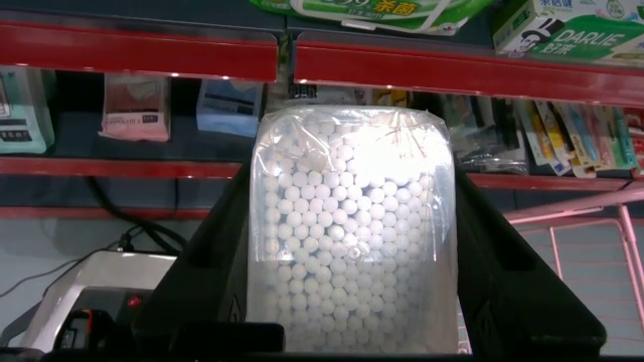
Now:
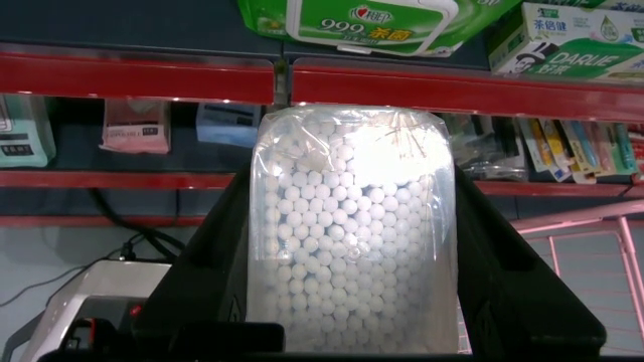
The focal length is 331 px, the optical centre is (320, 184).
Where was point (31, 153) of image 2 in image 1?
[29, 139]
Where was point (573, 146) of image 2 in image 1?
[573, 140]
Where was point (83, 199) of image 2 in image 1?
[81, 190]
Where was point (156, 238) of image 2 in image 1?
[155, 231]
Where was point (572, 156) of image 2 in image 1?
[572, 150]
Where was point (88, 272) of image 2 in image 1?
[85, 262]
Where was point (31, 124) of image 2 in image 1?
[30, 109]
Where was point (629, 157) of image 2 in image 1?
[629, 152]
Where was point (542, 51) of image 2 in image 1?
[548, 28]
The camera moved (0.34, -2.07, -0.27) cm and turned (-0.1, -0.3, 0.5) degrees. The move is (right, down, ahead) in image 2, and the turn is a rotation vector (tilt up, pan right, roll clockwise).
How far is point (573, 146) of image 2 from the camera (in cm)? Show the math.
Same point in image 1: (573, 140)
Lens distortion: small
With the camera's turn undone = (573, 140) rotated by (0.1, 0.3, -0.5) degrees = (575, 137)
Disparity in y = 137 − 146 = -9 px, too small to triangulate
Depth ≈ 74.2 cm
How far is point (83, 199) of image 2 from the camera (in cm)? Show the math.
Same point in image 1: (81, 190)
Lens distortion: small
With the camera's turn undone = (81, 190) rotated by (0.1, 0.3, -0.5) degrees = (84, 191)
Disparity in y = 191 − 199 = -8 px, too small to triangulate
Depth ≈ 103.7 cm
